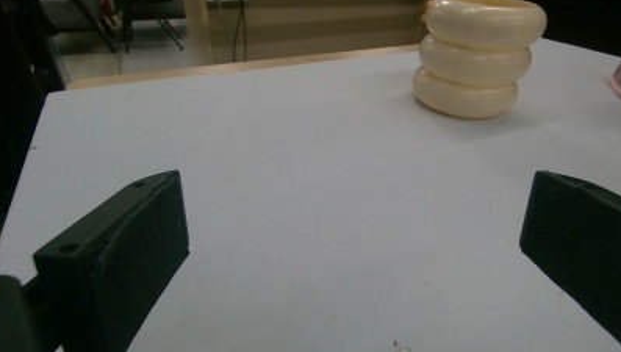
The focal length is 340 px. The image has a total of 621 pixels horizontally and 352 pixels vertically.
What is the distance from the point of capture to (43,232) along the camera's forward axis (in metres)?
0.192

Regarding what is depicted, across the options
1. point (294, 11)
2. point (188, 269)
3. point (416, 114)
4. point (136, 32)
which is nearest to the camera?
point (188, 269)

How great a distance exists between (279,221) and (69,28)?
11.393 feet

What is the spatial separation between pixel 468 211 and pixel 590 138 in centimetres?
19.0

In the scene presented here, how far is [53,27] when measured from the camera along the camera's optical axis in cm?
120.9

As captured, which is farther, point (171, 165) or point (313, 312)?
point (171, 165)

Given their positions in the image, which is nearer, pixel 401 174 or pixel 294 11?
pixel 401 174

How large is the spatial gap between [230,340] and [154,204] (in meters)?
0.092

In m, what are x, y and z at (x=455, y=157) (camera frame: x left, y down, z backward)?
(-0.118, -0.015, -0.272)

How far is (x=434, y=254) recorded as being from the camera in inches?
7.31

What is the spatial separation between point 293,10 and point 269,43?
180 mm

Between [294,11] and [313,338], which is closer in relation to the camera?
[313,338]

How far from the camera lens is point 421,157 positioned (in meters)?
0.271

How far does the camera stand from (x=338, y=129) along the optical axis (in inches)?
12.15

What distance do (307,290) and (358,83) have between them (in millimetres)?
300

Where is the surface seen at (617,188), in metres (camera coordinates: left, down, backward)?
(-0.226, 0.009, -0.243)

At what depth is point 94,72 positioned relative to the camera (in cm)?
248.9

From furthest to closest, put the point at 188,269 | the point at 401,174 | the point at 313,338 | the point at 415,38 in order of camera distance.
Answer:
the point at 415,38 → the point at 401,174 → the point at 188,269 → the point at 313,338

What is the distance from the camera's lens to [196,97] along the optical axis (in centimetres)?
35.8

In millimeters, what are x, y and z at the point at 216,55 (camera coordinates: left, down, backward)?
(422, -543, -1535)

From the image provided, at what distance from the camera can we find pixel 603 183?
248mm

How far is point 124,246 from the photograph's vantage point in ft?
0.213

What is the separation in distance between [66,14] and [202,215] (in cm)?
339.8
